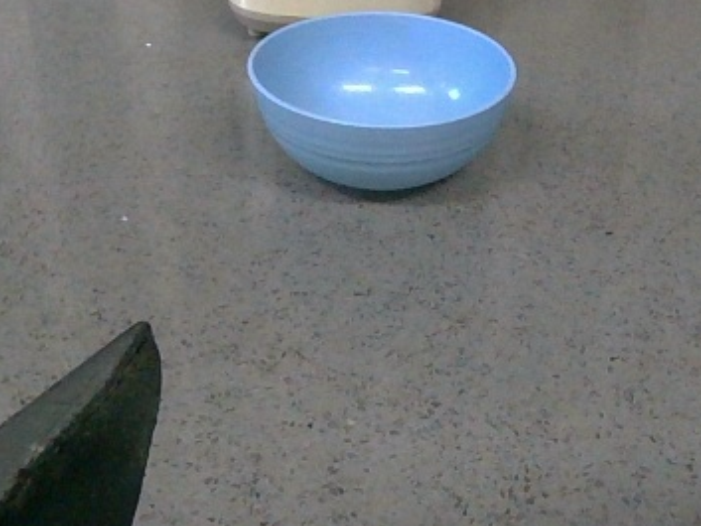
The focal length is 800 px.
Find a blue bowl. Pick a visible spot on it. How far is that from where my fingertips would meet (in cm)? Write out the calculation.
Where the fingertips would meet: at (477, 353), depth ≈ 10.2 cm
Blue bowl: at (380, 100), depth ≈ 46.0 cm
Ahead = object depth - fingertip depth = 46.0 - 10.2 = 35.8 cm
Right of the fingertips ≈ -2.5 cm
Down from the fingertips ≈ -7.1 cm
Distance = √(ahead² + right² + down²) = √(35.8² + (-2.5)² + (-7.1)²) = 36.6 cm
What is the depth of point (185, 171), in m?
0.413
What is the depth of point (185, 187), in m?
0.400
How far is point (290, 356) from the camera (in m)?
0.302
